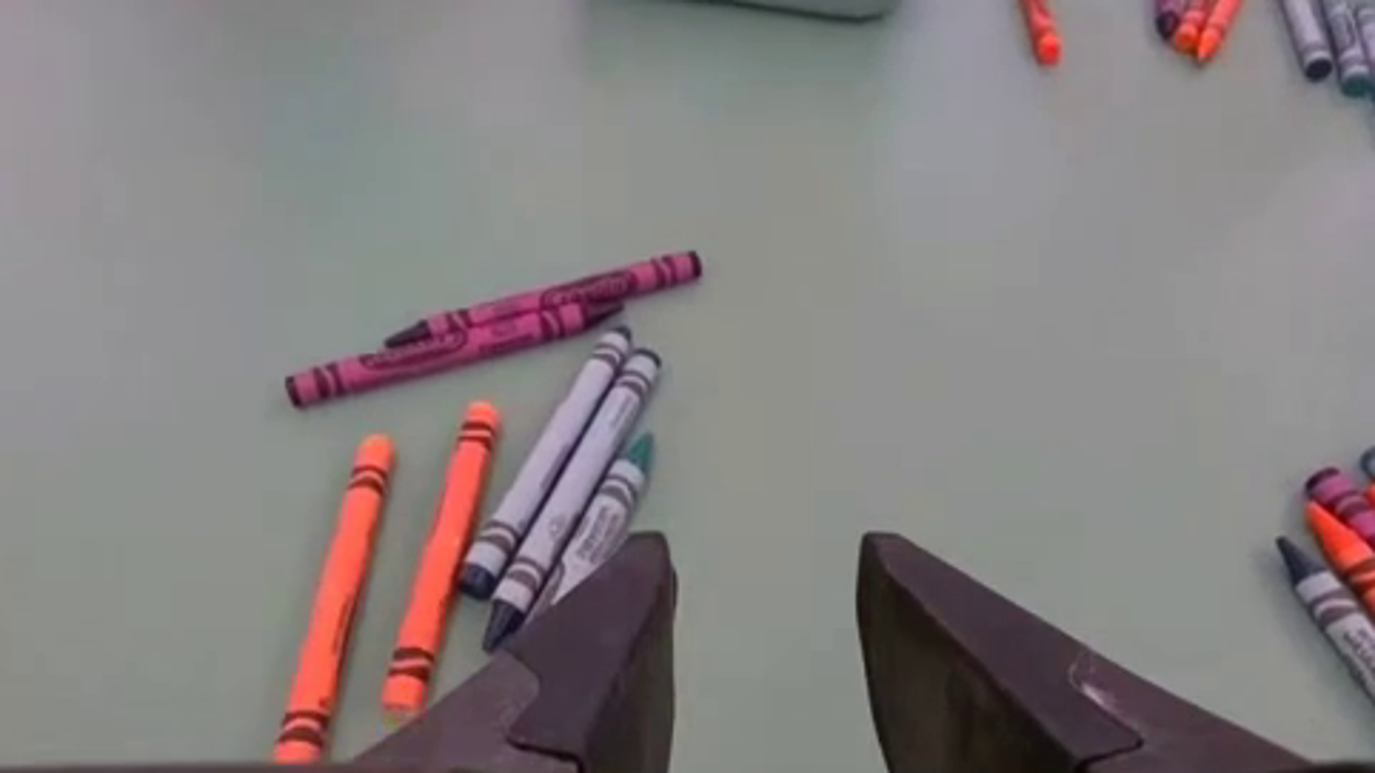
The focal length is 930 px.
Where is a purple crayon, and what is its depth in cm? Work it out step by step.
Position in the image: (377, 369)
Edges: (286, 393), (620, 306)
Apparent size = √((620 − 286)² + (393 − 306)²) = 345 px
Actual size ≈ 9.5 cm
Depth = focal length × actual size / apparent size = 930 × 9.5 / 345 = 25.6 cm
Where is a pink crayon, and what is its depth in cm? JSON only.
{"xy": [1336, 494], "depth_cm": 22.9}
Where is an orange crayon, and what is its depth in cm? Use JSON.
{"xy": [455, 520], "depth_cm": 22.1}
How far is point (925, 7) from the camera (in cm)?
38.8
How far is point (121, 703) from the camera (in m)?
0.20
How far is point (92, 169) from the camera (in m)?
0.31
